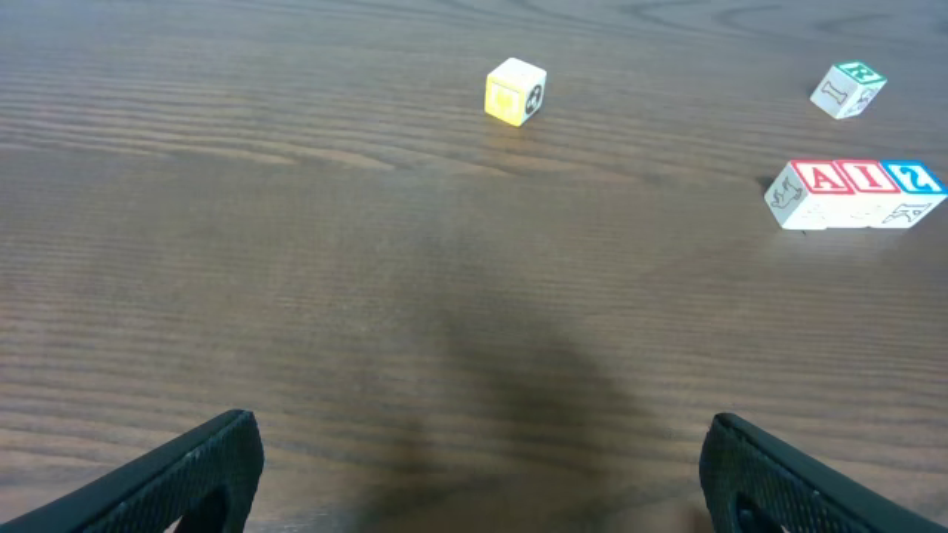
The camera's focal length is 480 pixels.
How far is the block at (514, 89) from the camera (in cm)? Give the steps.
Actual size ~ 4.0 cm
Edges: (502, 119), (526, 63)
Size in pixels = sqrt((526 - 502)**2 + (119 - 63)**2) = 61 px
Distance from the camera = focal length * actual size / size in pixels = 480 * 4.0 / 61 = 31.5 cm
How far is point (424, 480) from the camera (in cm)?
19.3
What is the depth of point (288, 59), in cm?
36.7
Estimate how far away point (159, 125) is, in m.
0.311
